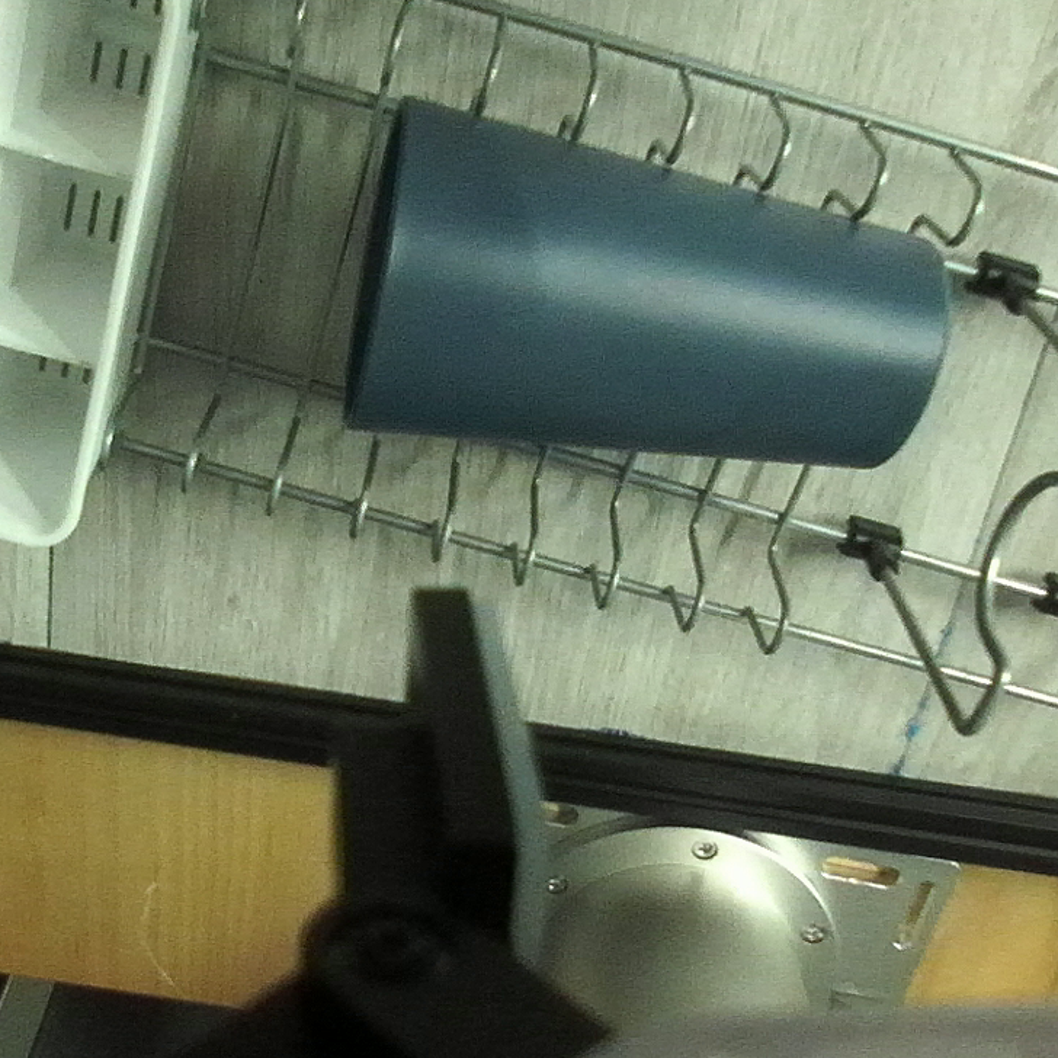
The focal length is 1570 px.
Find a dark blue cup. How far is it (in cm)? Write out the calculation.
Location: (627, 307)
Opposite edges: (365, 259), (940, 361)
Apparent size = √((940 − 365)² + (361 − 259)²) = 584 px
Physical size ≈ 15.3 cm
Depth = focal length × physical size ÷ apparent size = 1570 × 15.3 ÷ 584 = 41.1 cm
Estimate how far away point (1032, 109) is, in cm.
44.4
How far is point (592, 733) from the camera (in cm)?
56.1
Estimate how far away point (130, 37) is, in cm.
37.1
